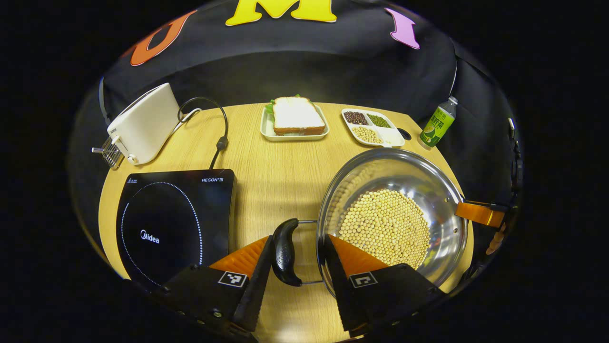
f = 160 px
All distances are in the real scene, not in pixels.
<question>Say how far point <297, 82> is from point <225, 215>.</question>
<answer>49.2 cm</answer>
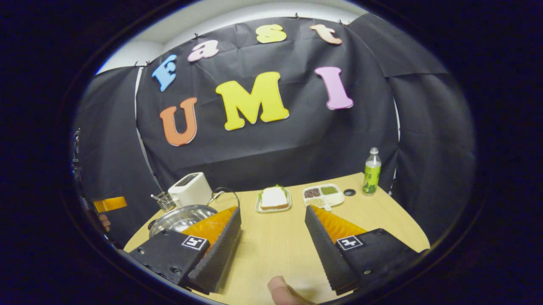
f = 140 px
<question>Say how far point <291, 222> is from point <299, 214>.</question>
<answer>5.1 cm</answer>
